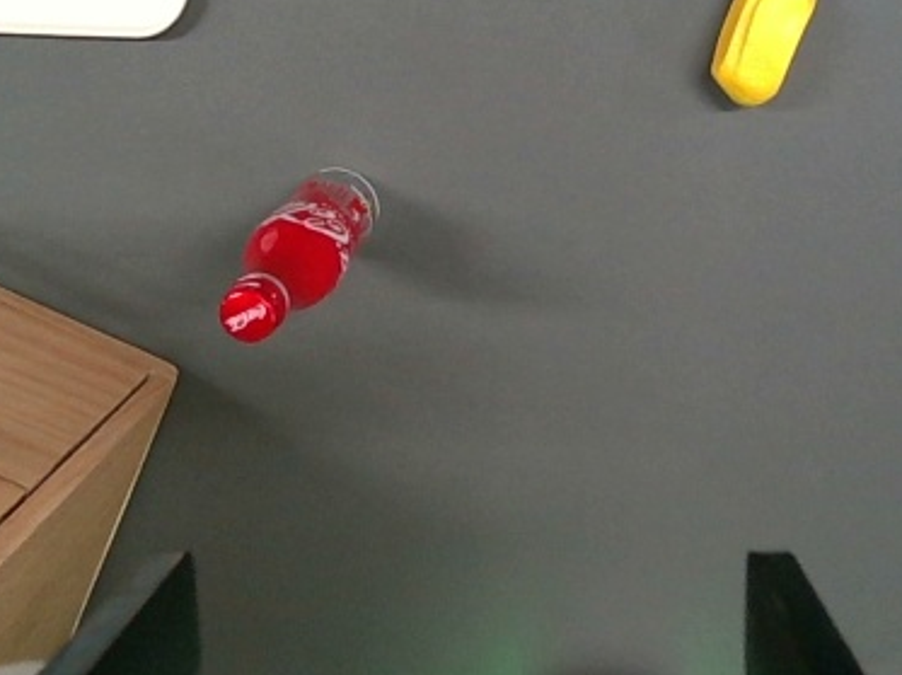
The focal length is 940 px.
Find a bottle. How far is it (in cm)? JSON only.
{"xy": [293, 252], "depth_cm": 48.0}
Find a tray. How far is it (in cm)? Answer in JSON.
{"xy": [95, 8], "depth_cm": 56.2}
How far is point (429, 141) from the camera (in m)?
0.58
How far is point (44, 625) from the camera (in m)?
0.59
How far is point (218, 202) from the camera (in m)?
0.60
